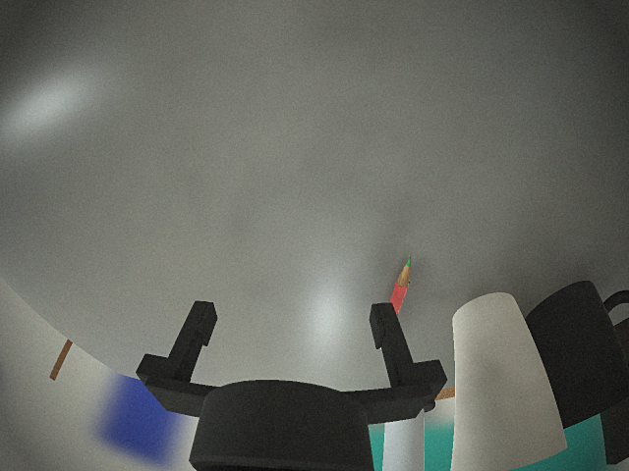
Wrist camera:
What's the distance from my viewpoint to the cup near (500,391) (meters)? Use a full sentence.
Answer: Seen from the camera, the cup near (500,391) lies at a depth of 0.092 meters.
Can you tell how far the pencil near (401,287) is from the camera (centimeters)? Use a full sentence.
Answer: Looking through the camera, the pencil near (401,287) is about 13.2 centimeters away.
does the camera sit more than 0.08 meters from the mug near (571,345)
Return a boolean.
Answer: true
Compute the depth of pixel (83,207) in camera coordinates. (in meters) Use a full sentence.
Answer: From where the picture was taken, pixel (83,207) is about 0.134 meters away.
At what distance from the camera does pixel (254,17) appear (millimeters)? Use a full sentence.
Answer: Relative to the camera, pixel (254,17) sits at a depth of 63 millimeters.
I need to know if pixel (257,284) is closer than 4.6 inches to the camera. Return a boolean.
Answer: false
